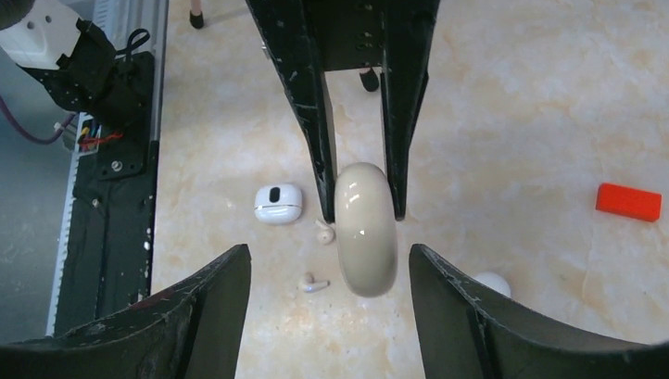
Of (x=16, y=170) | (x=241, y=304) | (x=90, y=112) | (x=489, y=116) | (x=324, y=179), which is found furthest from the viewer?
(x=16, y=170)

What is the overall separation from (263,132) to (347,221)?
0.383 meters

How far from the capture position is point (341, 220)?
0.149 metres

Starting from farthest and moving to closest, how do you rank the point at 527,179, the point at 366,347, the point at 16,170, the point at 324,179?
the point at 16,170
the point at 527,179
the point at 366,347
the point at 324,179

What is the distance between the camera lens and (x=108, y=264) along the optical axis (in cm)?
48.5

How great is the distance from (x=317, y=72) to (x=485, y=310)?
3.96 inches

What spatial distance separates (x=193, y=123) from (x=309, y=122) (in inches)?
16.89

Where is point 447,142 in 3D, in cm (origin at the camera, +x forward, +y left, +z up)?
(44.9, -12.6, 5.3)

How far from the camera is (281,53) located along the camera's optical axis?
0.143 meters

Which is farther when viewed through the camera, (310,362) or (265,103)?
(265,103)

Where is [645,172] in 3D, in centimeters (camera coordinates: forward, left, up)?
(39.0, -31.0, 1.7)

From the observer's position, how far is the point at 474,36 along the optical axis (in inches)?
19.35

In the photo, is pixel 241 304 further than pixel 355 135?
No

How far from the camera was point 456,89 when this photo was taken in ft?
1.543

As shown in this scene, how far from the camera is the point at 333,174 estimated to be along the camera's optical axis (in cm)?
16.5

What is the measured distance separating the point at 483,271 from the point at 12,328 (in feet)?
1.790

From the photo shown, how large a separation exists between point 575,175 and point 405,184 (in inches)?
12.83

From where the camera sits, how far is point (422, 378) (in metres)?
0.369

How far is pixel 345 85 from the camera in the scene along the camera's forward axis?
50.6 centimetres

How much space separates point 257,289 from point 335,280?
8.8cm

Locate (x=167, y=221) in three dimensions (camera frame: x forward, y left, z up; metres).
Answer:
(0.493, 0.205, -0.039)

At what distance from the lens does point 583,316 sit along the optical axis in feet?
1.173
